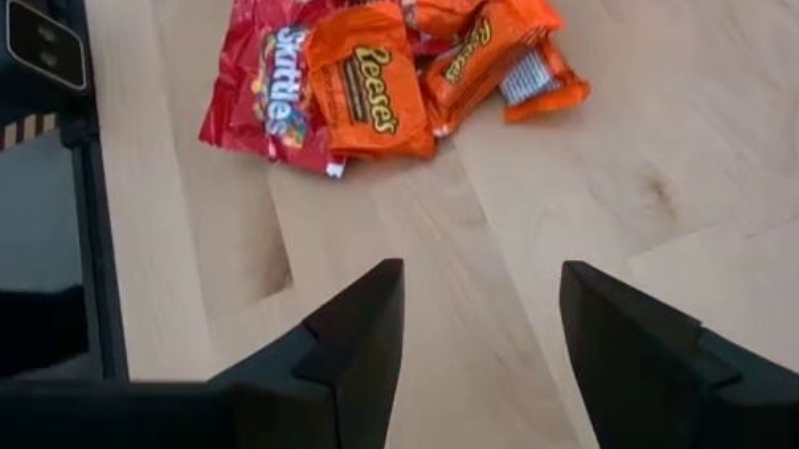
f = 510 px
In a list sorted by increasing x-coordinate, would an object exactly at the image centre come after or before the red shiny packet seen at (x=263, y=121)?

after

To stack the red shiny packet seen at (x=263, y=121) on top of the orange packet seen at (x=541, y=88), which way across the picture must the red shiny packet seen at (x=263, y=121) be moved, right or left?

right

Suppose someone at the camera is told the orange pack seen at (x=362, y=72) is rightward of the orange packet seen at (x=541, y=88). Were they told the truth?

no

